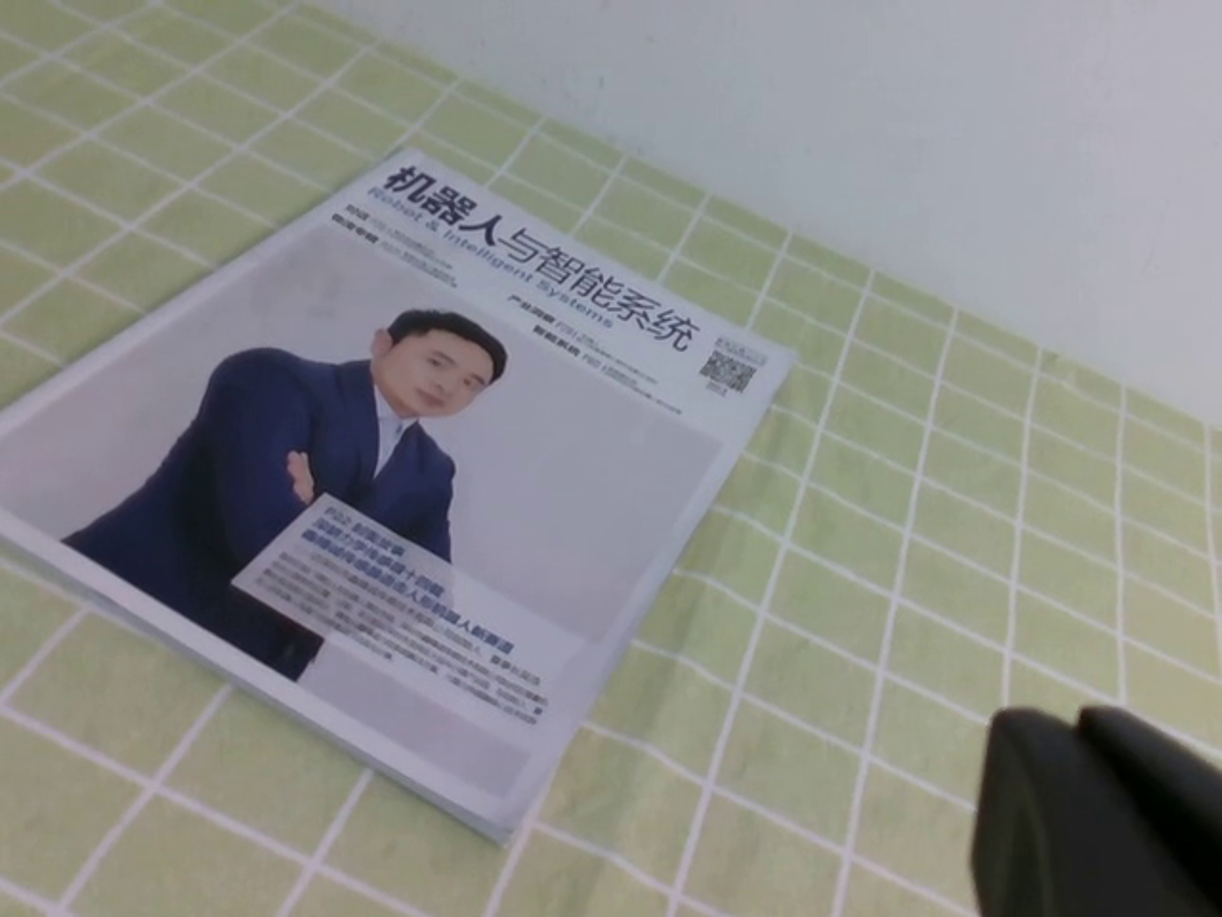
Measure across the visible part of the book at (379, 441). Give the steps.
Real size ~ 21.6 cm
Edge pixels: (154, 309), (652, 602)
Size in pixels = sqrt((652 - 154)**2 + (602 - 309)**2) = 578 px
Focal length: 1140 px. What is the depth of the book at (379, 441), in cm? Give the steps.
Depth = focal length * real size / size in pixels = 1140 * 21.6 / 578 = 42.6 cm
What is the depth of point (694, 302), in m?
0.552
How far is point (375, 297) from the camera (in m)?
0.479
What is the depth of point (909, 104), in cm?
56.3
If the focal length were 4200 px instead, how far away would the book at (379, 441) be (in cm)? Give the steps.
Depth = focal length * real size / size in pixels = 4200 * 21.6 / 578 = 157.0 cm
